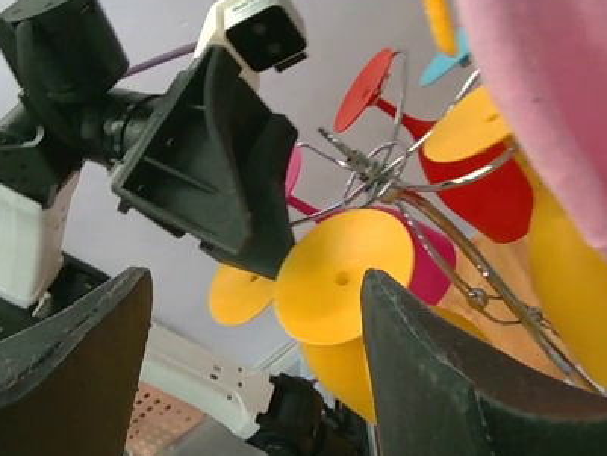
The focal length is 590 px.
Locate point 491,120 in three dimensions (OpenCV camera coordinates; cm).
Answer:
(9.2, -5.3, 29.1)

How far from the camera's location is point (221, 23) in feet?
1.16

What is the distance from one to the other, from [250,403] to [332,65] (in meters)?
0.44

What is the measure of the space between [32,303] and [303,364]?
48.2cm

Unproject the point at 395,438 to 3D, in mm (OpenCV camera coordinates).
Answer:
(17, 39, 112)

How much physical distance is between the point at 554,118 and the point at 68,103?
305 millimetres

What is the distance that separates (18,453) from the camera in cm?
7.5

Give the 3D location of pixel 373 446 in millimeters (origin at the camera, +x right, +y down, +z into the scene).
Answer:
(81, 256, 704)

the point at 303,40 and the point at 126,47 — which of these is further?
the point at 126,47

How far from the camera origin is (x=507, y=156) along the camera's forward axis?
26.3cm

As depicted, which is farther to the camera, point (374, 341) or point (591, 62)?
point (591, 62)

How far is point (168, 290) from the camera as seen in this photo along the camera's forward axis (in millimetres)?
971

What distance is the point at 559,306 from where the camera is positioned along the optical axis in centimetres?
31.9

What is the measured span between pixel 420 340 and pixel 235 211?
0.639 feet

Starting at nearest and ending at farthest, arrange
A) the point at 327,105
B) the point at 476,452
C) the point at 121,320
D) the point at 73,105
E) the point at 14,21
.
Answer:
the point at 476,452 < the point at 121,320 < the point at 14,21 < the point at 73,105 < the point at 327,105

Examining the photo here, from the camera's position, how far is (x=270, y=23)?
351mm

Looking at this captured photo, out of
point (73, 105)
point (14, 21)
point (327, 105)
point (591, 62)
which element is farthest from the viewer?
point (327, 105)

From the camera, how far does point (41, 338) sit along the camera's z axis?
0.10 metres

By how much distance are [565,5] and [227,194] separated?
0.17 m

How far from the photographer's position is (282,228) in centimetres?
33.1

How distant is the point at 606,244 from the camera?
18.3 cm

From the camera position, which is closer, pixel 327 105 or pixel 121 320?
pixel 121 320

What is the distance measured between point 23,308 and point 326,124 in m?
0.45
